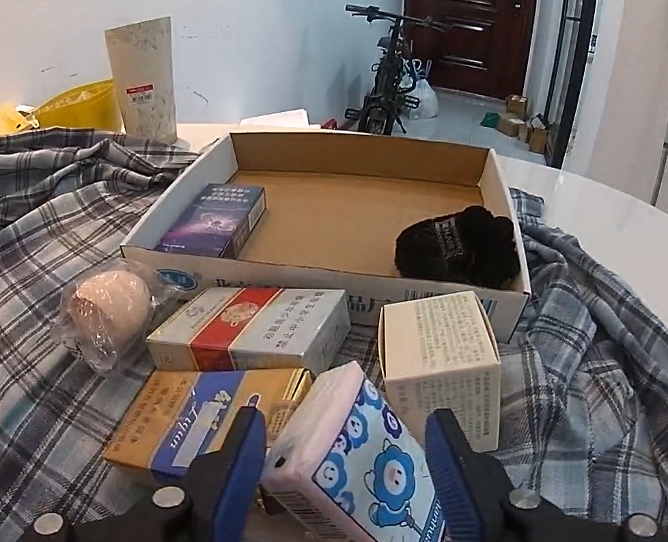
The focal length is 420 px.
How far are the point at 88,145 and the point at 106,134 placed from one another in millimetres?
27

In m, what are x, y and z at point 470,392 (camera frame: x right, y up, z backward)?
(0.049, -0.043, -0.141)

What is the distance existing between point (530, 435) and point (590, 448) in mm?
41

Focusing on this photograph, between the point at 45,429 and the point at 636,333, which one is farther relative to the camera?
the point at 636,333

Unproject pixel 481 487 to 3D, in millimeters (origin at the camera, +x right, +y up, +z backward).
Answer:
(31, -44, -75)

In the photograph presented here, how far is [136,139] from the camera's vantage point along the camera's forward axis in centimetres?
40.6

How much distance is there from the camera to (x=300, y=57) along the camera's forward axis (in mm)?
1795

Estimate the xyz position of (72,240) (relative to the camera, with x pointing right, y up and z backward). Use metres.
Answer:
(-0.224, 0.031, -0.312)

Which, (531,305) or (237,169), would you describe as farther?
(237,169)

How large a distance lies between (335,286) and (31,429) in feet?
0.604

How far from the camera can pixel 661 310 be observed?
259mm

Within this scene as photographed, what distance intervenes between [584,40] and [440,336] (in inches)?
96.60

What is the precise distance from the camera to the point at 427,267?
9.16 inches

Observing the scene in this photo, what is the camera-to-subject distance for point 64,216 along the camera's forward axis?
1.111ft

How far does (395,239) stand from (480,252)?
0.275 ft

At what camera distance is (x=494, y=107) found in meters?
3.386

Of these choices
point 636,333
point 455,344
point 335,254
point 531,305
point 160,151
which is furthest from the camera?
point 160,151

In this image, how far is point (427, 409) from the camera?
5.70 inches

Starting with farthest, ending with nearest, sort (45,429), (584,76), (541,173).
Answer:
(584,76), (541,173), (45,429)

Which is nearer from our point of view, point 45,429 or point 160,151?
point 45,429

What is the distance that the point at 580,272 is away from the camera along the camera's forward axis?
24.8 cm

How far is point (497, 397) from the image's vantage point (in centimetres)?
14.2

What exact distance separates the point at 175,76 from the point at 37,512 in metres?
1.192
